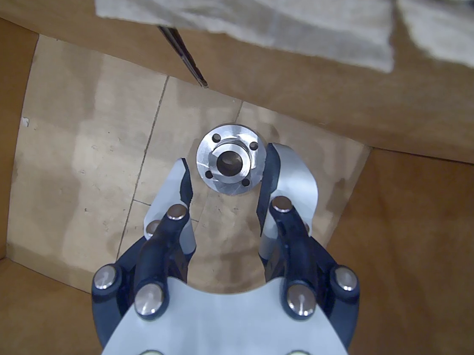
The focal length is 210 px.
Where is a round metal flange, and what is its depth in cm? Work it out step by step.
Pixel: (229, 164)
Edge pixels: (223, 193), (237, 124)
Size in pixels = √((237 − 223)² + (193 − 124)²) = 70 px
True size ≈ 5.6 cm
Depth = focal length × true size ÷ size in pixels = 210 × 5.6 ÷ 70 = 16.8 cm
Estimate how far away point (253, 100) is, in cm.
15.5
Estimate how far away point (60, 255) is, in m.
0.190
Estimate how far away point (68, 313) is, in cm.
17.5
